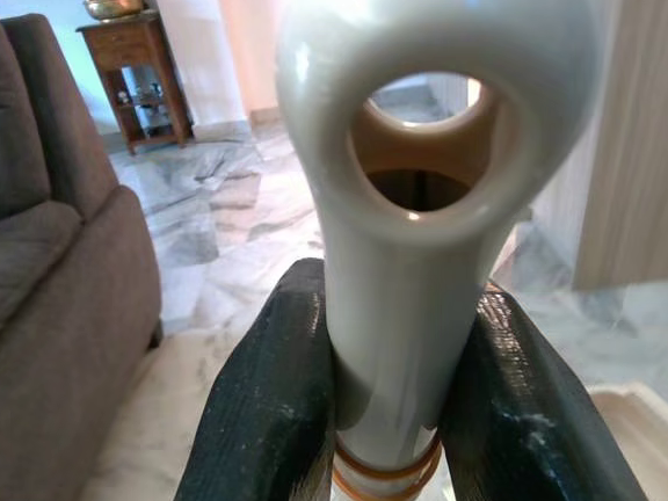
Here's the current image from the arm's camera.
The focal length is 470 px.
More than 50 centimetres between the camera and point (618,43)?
yes
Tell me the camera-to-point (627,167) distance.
102.0 centimetres
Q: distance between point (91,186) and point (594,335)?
113.5 centimetres
